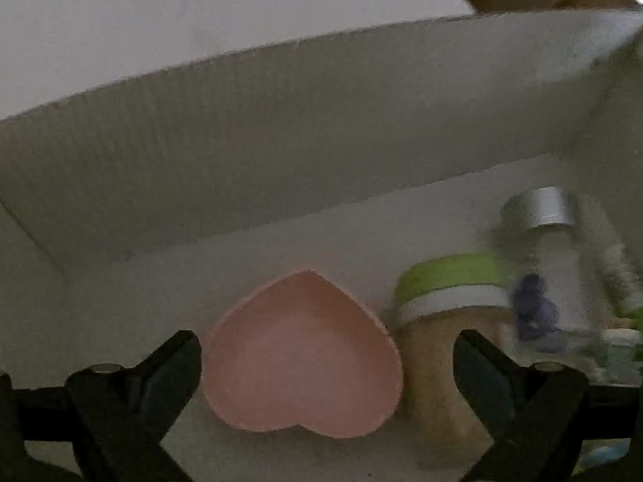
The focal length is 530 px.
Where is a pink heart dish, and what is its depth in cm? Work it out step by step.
Pixel: (296, 353)
Opposite edges: (298, 425), (311, 270)
Span in the image = sqrt((311 - 298)**2 + (425 - 270)**2) = 156 px
Real span ~ 6.0 cm
Depth = focal length * real span / span in the image = 530 * 6.0 / 156 = 20.4 cm
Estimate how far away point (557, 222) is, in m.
0.215
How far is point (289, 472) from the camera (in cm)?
18.9
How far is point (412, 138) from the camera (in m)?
0.224
